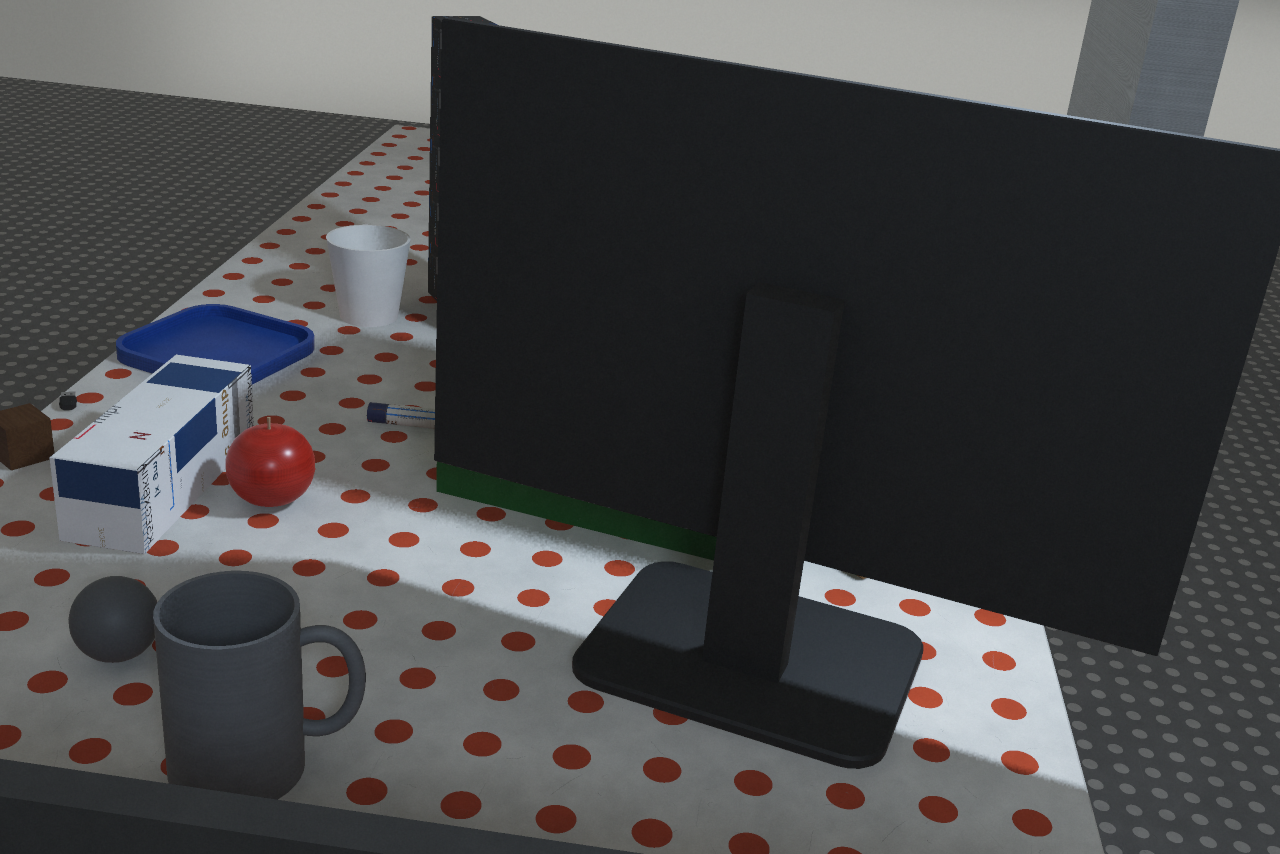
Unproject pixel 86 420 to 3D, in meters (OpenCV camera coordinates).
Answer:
(-0.492, -0.006, 1.213)

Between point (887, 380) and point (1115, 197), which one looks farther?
point (887, 380)

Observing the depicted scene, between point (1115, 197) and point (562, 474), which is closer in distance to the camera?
point (1115, 197)

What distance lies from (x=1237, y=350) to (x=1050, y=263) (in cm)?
11.2

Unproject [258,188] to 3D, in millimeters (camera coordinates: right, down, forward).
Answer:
(-1304, -815, 4668)

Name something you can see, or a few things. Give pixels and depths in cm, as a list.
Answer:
- tray (217, 340): 138.7 cm
- box (150, 454): 101.6 cm

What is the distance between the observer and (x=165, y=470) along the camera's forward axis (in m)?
1.039

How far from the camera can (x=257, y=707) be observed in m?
0.764

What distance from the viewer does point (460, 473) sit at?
44.59 inches

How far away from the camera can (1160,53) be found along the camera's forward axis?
126.28 inches

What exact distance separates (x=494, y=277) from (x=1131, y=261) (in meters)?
0.405

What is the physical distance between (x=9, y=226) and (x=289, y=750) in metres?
3.818

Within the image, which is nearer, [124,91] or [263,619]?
[263,619]

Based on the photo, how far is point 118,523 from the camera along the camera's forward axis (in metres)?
1.016

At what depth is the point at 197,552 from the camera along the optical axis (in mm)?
1034

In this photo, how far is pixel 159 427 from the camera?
1.056 metres

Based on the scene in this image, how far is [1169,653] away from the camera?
254.1 centimetres

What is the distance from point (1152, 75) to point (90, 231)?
3.029 meters
